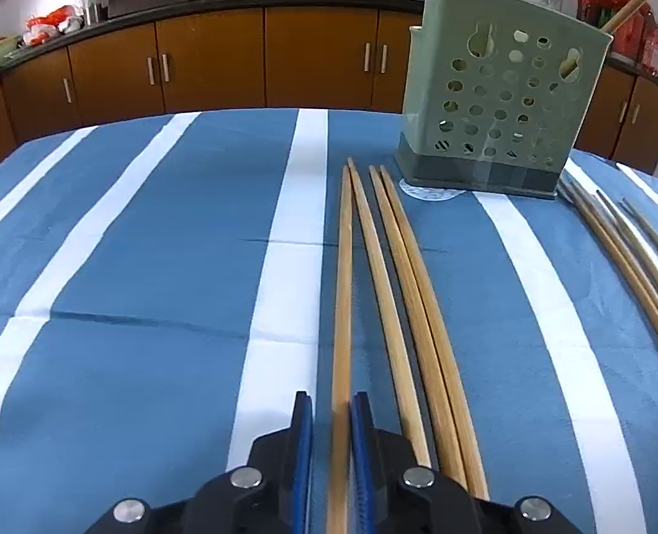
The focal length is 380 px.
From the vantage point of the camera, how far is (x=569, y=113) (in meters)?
0.216

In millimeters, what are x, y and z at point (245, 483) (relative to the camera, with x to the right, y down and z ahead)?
(-18, 45, 69)

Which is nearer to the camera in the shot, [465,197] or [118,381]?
[118,381]

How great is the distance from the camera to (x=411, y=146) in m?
0.247

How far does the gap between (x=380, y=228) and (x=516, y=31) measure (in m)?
0.153

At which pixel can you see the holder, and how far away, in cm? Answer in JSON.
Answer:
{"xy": [504, 93], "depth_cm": 21.0}

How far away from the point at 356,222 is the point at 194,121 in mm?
232

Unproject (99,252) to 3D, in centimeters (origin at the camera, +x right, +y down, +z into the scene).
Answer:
(-13.0, -1.2, 18.9)

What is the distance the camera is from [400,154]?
0.276m

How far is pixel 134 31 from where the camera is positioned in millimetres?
1035

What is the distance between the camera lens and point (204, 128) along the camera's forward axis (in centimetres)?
32.8

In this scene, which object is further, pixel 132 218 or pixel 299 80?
pixel 299 80

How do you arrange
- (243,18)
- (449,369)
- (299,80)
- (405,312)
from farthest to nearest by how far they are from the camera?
(299,80), (243,18), (405,312), (449,369)

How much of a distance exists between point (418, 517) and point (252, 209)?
19.0 centimetres

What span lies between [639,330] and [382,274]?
153 mm

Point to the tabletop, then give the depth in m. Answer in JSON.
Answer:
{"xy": [84, 280], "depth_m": 0.171}

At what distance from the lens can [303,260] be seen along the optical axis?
0.187m

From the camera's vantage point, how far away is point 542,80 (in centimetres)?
20.0

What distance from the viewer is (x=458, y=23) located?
17.8 cm
